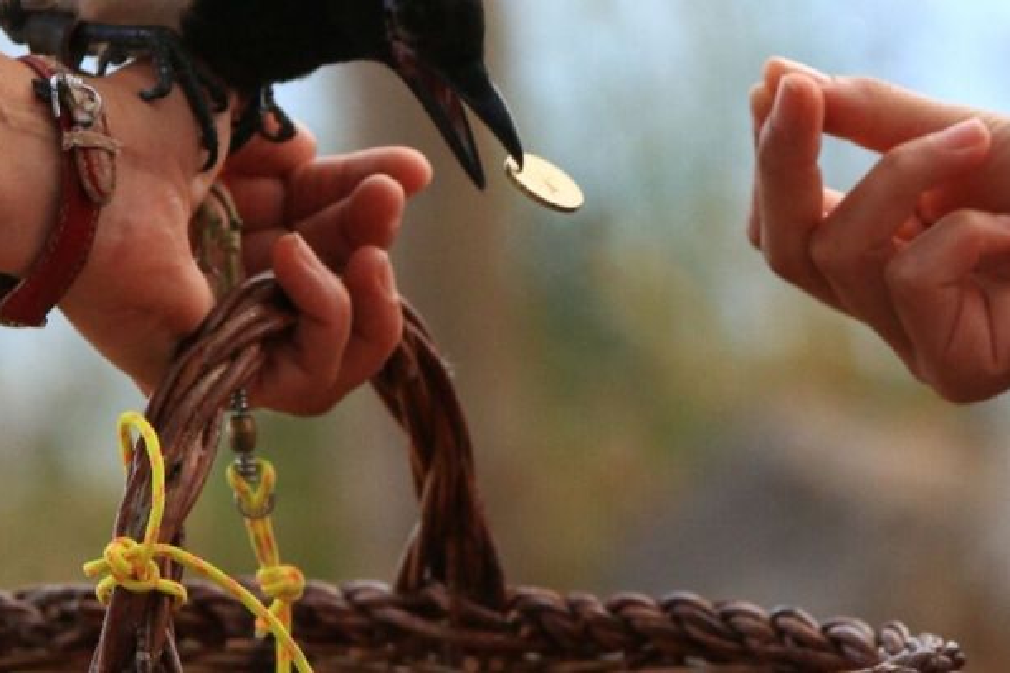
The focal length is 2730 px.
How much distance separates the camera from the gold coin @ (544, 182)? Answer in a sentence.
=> It's about 708 mm away.
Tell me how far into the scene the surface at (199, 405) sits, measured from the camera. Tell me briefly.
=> Looks like 619 mm.
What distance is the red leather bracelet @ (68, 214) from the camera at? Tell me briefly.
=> Close to 646 mm.
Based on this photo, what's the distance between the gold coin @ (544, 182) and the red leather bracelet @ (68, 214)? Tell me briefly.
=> roughly 132 mm
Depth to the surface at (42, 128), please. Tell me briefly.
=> 651 mm, roughly.
